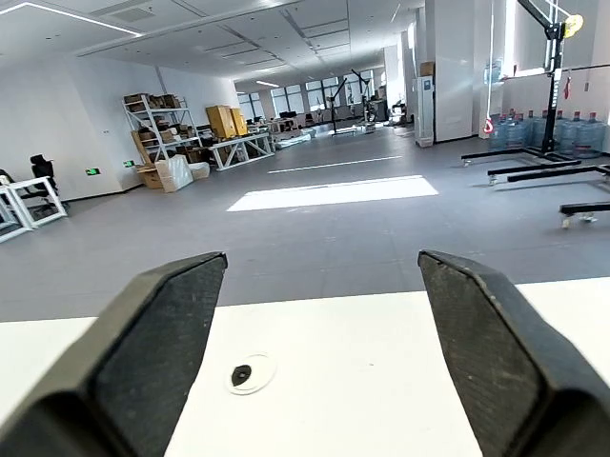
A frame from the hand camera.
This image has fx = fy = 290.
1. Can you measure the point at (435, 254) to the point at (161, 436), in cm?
8.7 centimeters
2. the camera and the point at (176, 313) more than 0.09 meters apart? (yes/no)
no
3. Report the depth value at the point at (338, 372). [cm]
32.2 centimeters
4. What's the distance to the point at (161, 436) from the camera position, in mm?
65 millimeters
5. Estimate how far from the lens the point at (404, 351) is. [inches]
13.1 inches
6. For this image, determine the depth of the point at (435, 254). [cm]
9.3 centimeters
